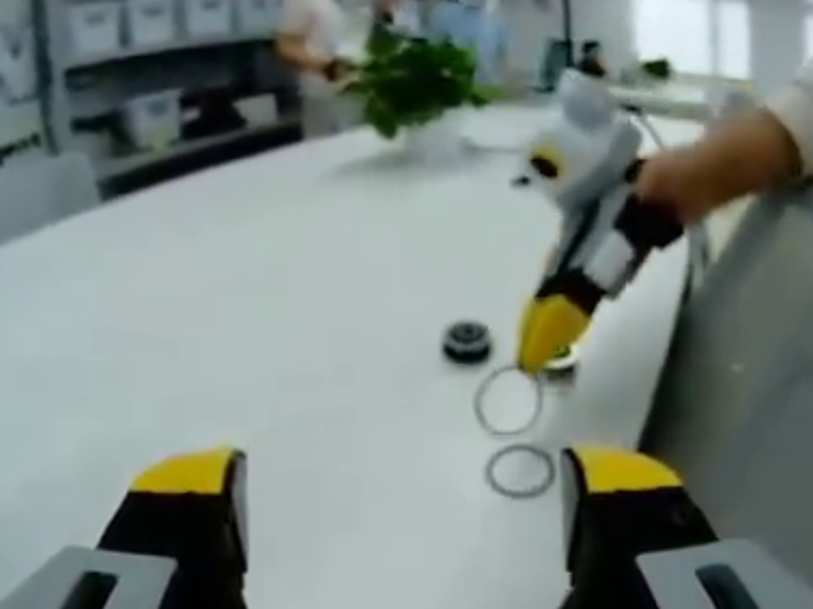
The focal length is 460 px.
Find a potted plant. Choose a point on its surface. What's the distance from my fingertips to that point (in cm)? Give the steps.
Where the fingertips would meet: at (408, 453), depth: about 11.6 cm
Potted plant: at (411, 82), depth: about 95.0 cm
Forward = object depth - fingertip depth = 95.0 - 11.6 = 83.4 cm
Right of the fingertips: about 3.1 cm
Down from the fingertips: about -39.6 cm
Distance = sqrt(forward^2 + right^2 + down^2) = sqrt(83.4^2 + 3.1^2 + (-39.6)^2) = 92.4 cm
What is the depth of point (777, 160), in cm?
26.8
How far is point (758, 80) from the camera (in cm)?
354.6
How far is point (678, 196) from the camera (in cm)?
27.5
